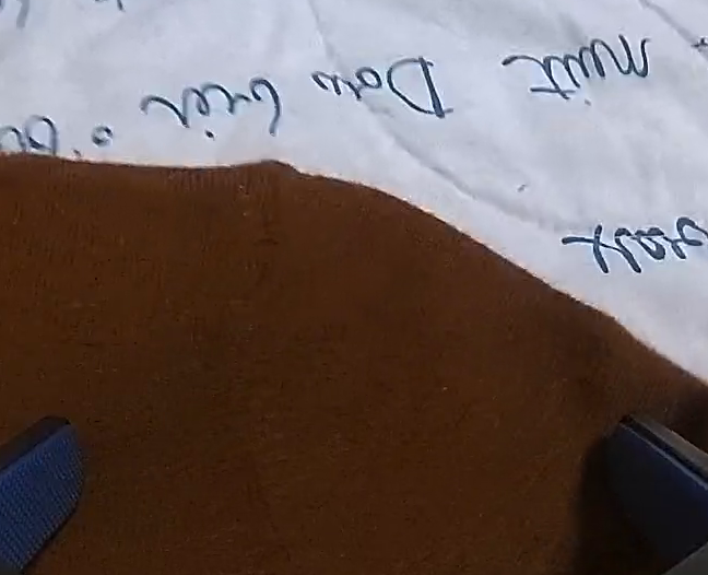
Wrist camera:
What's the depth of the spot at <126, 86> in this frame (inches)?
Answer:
8.8 in.
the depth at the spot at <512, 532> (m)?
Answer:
0.141 m.
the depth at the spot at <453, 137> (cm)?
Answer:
21.1 cm.
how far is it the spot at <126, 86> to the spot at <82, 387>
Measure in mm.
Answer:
102 mm.
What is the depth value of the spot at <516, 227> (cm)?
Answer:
19.0 cm.
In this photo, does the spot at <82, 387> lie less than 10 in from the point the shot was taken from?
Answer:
Yes.
